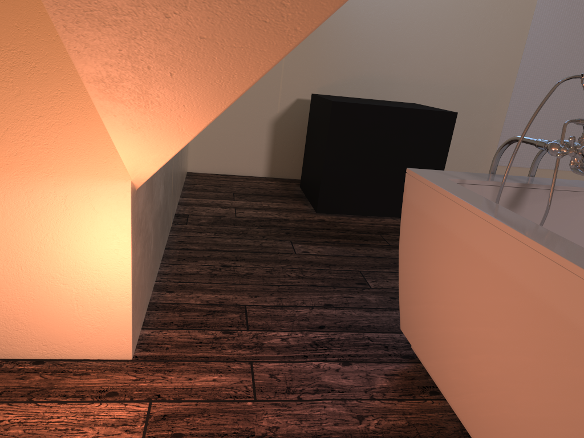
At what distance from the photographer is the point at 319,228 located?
10.6 ft

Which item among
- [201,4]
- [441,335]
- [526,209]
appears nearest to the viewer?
[201,4]

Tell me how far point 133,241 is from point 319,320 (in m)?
0.84

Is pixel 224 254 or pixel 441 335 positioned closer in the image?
pixel 441 335

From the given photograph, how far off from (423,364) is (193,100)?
125cm

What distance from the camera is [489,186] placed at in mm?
1681

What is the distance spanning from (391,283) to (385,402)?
3.16ft

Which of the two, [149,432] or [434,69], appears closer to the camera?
[149,432]

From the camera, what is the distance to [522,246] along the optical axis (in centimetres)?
109

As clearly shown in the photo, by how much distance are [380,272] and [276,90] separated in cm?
230

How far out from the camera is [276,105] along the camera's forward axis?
4338mm

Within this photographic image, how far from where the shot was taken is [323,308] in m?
2.14

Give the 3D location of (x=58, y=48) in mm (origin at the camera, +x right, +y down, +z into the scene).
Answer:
(-590, -483, 1278)

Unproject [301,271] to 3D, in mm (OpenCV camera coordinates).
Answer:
(50, 159, 2512)

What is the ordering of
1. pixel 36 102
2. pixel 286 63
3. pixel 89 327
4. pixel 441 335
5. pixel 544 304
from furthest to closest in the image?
pixel 286 63 → pixel 89 327 → pixel 441 335 → pixel 36 102 → pixel 544 304

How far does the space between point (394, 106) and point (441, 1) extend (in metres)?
1.52

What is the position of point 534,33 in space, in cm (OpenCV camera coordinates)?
(211, -179, 440)

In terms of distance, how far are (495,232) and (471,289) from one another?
177 millimetres

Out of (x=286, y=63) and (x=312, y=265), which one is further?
(x=286, y=63)

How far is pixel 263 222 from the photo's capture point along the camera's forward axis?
127 inches

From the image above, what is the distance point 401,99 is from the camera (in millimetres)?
4459

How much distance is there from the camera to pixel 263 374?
165cm

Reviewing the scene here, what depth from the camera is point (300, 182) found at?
4.46m
